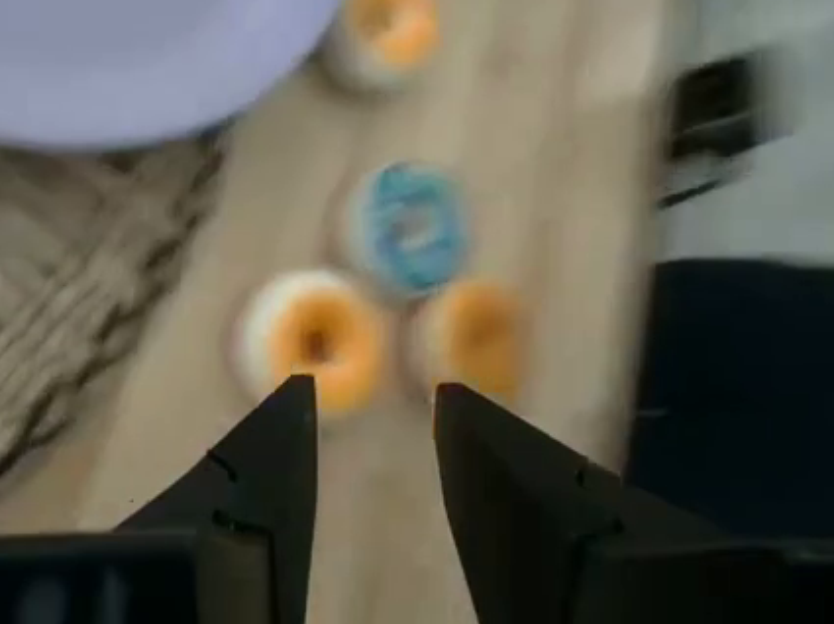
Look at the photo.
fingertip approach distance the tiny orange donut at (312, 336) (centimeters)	8.8
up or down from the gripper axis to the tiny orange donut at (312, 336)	down
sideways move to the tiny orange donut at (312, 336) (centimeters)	left 1.5
